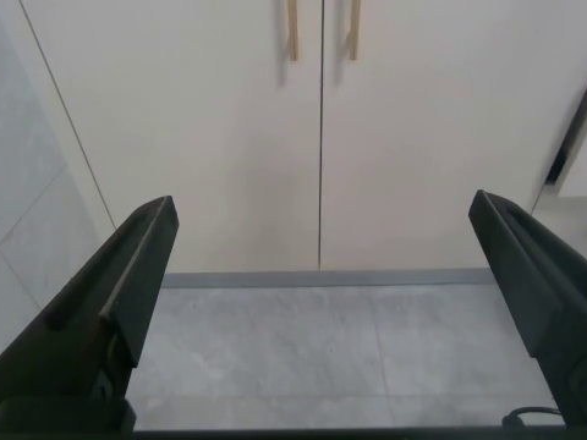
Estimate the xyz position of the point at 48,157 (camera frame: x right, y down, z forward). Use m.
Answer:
(-0.384, -0.099, 0.620)

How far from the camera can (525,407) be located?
75.9cm

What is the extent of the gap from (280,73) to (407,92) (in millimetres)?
199

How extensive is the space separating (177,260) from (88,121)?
335 mm

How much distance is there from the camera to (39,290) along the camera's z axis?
0.59 m

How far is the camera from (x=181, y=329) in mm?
905

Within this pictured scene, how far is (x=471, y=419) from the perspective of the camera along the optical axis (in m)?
0.74

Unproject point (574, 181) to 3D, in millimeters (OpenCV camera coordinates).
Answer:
(527, -72, 734)

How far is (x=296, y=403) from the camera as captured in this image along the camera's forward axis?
774 millimetres

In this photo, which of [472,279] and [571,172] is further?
[472,279]

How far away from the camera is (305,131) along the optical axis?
0.66 metres

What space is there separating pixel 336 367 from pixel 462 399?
256mm

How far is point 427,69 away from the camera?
23.26 inches

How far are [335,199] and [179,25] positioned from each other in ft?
1.28

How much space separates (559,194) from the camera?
0.73 meters

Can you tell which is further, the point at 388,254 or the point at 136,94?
the point at 388,254

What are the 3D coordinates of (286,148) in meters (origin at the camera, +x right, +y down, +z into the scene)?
(-0.011, -0.122, 0.677)

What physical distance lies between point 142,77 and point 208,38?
118 mm

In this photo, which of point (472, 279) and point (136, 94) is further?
point (472, 279)

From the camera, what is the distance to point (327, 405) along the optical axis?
77.1 cm

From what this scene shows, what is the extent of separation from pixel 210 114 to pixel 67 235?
31.8 cm
